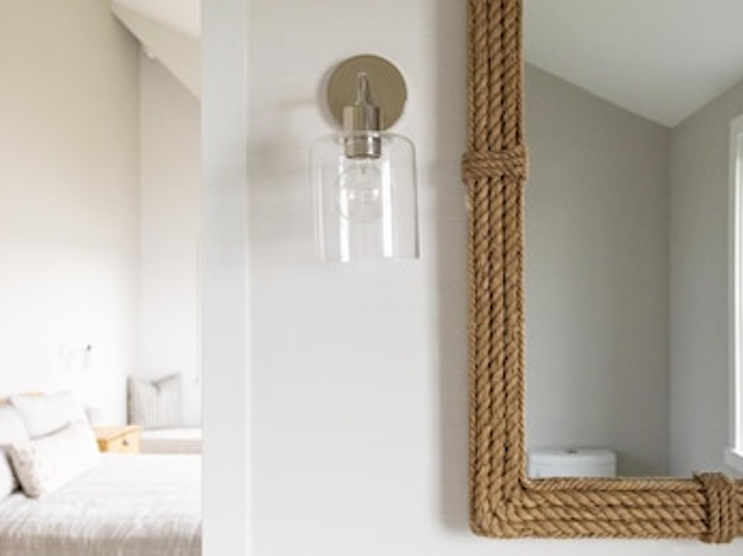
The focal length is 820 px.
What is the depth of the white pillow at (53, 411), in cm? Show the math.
Opposite edges: (13, 407), (85, 407)
Physical size ≈ 37.7 cm
Size in pixels = 85 − 13 = 72 px
Depth = focal length × physical size ÷ size in pixels = 820 × 37.7 ÷ 72 = 429.4 cm
